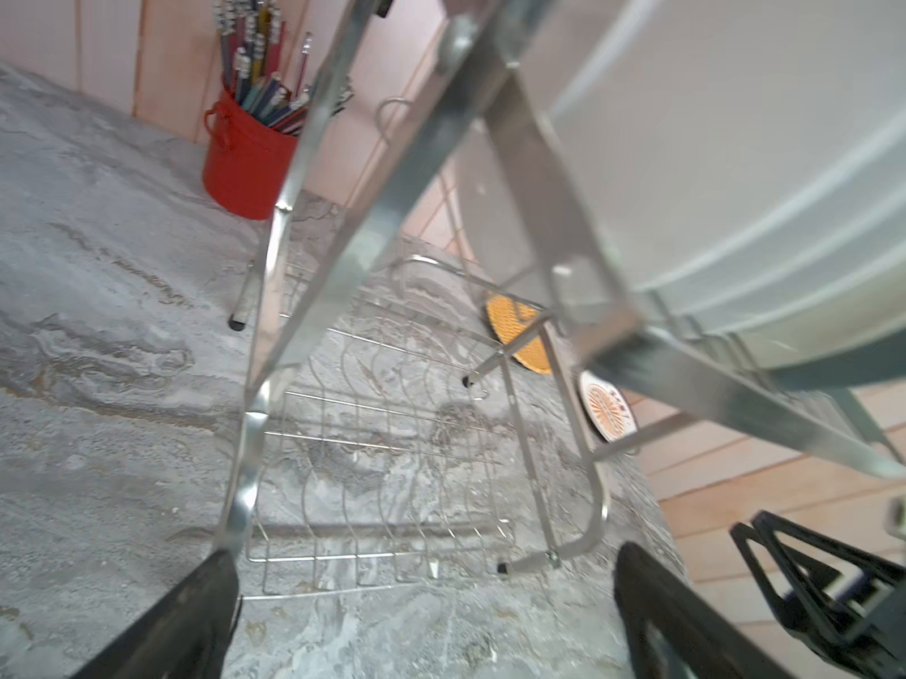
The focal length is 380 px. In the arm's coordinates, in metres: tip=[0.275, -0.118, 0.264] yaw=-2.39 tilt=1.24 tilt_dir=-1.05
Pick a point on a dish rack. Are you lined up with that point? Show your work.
Dish rack: at (377, 392)
Where the gripper would land if it went straight down: (208, 654)
Error right in the image: about 0.106 m
Error up in the image: about 0.234 m
Image right, in the arm's axes = (cos(yaw), sin(yaw)) = (cos(-2.39), sin(-2.39)) = (-0.731, -0.683)
Image up, in the arm's axes = (-sin(yaw), cos(yaw)) = (0.683, -0.731)
Move = error right * image right + error up * image up = 0.106 * (-0.731, -0.683) + 0.234 * (0.683, -0.731) = (0.082, -0.243) m
Goal = tip + move = (0.275, -0.118) + (0.082, -0.243) = (0.357, -0.361) m
Length of the move = sqrt(0.082^2 + (-0.243)^2) = 0.256 m
Lined up (within 0.02 m)? 0.256 >= 0.02, so no
